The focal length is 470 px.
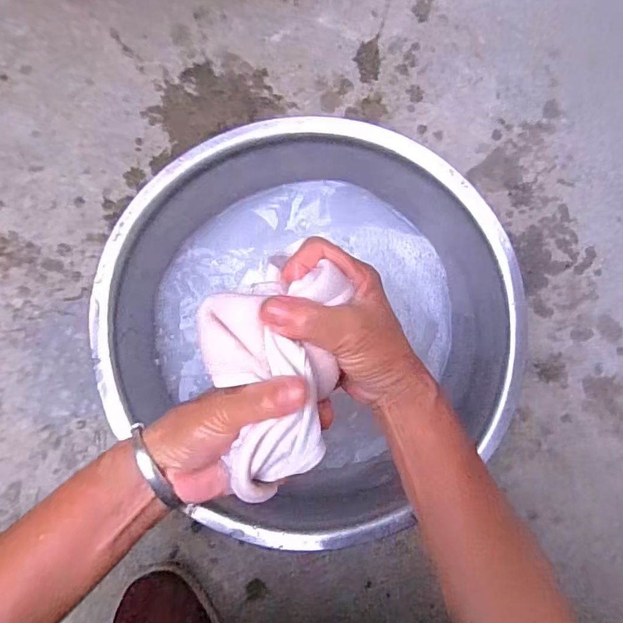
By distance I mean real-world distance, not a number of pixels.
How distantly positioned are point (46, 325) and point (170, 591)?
0.285 m

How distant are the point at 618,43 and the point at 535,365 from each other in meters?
0.419

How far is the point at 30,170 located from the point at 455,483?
0.518 m

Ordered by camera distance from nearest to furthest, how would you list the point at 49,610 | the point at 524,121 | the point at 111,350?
the point at 49,610, the point at 111,350, the point at 524,121

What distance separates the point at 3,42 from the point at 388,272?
1.559 ft

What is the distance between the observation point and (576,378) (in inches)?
19.51

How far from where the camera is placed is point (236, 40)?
1.850 ft

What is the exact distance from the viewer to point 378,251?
48.4 cm

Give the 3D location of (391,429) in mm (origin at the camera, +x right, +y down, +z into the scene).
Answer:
(55, 79, 304)

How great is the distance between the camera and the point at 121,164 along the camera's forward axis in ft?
1.760

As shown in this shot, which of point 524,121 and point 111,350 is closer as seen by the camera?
point 111,350

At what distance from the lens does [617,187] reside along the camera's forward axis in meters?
0.538

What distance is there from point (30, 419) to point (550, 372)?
54.4 cm

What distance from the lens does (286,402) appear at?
0.816ft

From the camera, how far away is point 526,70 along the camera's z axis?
55.9 cm

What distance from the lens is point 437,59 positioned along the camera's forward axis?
22.06 inches

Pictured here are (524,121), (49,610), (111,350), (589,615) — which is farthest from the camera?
(524,121)

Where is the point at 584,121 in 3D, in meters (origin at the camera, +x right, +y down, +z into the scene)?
(0.334, -0.229, 0.544)

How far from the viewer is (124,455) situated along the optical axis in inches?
11.11

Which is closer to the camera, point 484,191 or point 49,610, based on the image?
point 49,610

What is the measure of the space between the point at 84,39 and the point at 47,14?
0.044 metres

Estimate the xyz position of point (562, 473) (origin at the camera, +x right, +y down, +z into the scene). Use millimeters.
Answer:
(280, 181, 481)

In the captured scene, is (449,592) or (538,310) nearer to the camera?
(449,592)
